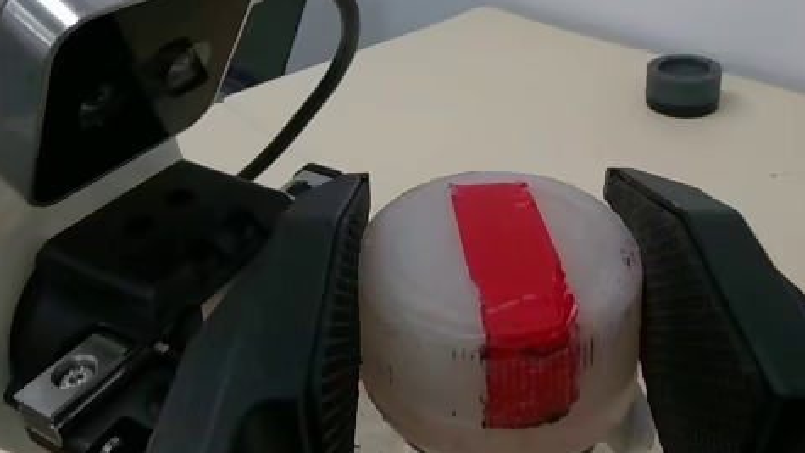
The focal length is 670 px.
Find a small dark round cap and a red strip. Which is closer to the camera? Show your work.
Small dark round cap: at (685, 80), depth ≈ 57.8 cm
Red strip: at (516, 267), depth ≈ 7.9 cm
Depths: 7.9 < 57.8
Closer to the camera: red strip
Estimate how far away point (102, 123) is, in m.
0.11
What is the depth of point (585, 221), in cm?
8.8
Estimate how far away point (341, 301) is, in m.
0.07
